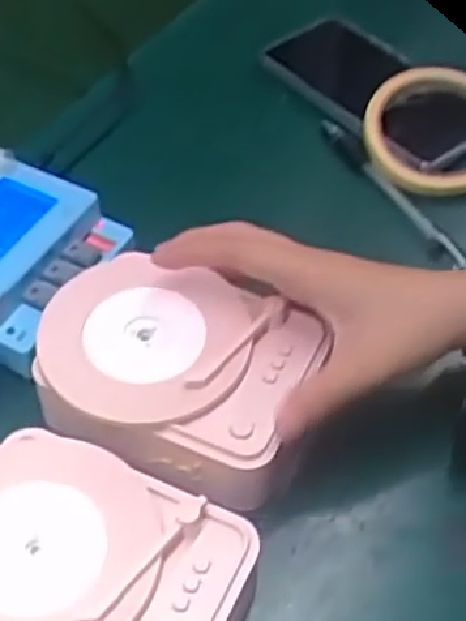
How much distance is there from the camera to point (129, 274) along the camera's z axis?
430 millimetres

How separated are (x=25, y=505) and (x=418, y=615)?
0.596 ft

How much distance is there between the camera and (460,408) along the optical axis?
401 millimetres

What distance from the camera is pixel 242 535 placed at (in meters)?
0.343

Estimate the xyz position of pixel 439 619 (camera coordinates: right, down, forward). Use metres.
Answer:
(0.093, 0.139, 0.371)

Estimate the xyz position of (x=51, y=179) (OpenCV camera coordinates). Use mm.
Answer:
(-100, -72, 473)

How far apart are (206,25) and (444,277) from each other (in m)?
0.365

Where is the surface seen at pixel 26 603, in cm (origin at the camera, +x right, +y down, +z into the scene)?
(-8.0, 11.4, 32.0)

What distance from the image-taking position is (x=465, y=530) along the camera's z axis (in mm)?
395

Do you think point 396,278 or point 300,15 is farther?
point 300,15

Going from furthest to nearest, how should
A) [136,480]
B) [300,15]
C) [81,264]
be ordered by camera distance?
[300,15], [81,264], [136,480]

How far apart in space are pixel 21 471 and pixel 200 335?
104 mm

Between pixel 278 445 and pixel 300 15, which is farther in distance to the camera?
pixel 300 15

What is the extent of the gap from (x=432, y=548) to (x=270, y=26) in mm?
514

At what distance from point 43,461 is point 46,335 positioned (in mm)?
68

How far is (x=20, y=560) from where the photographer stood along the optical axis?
1.094 feet

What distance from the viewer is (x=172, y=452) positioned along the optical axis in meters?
0.385

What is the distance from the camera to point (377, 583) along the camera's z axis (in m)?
0.382

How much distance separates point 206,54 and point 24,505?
461mm

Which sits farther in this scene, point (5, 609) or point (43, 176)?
point (43, 176)

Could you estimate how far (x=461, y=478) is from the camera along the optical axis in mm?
404

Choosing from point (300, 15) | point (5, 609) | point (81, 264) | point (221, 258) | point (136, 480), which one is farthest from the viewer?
point (300, 15)

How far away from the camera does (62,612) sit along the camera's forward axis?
0.316 m
